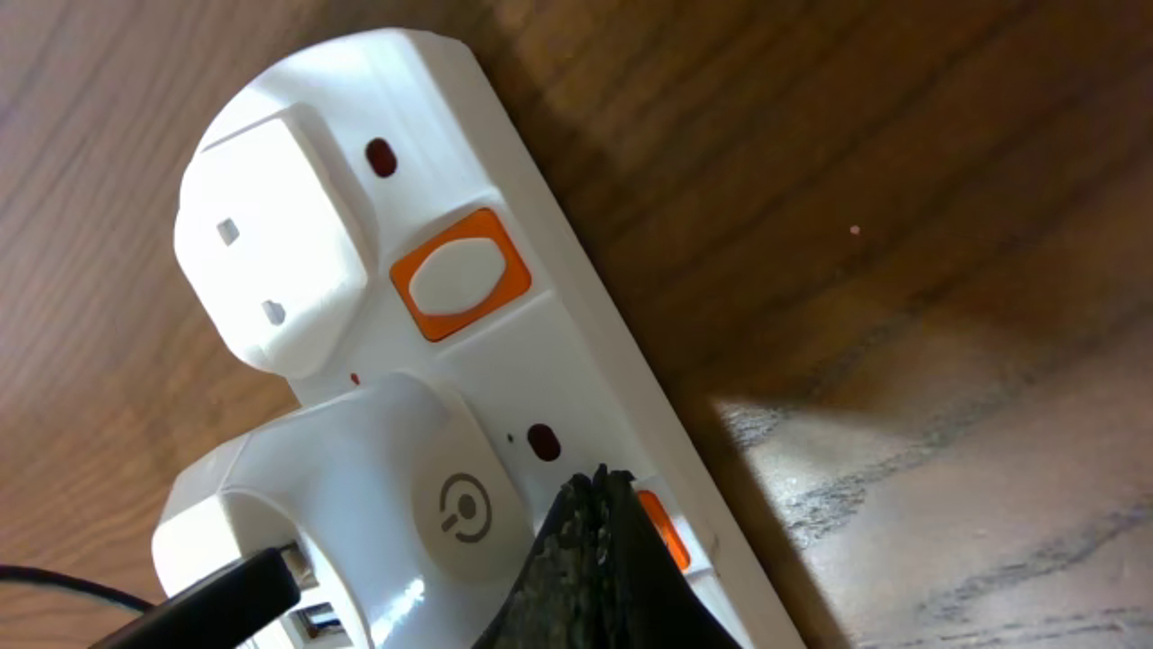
> Which of the two gets the larger horizontal pixel coordinate, the white plug at (271, 258) or the orange switch at (462, 276)?
the orange switch
> Suppose the white plug at (271, 258) gets nudged to the left in the picture; would it end up more centred?
no
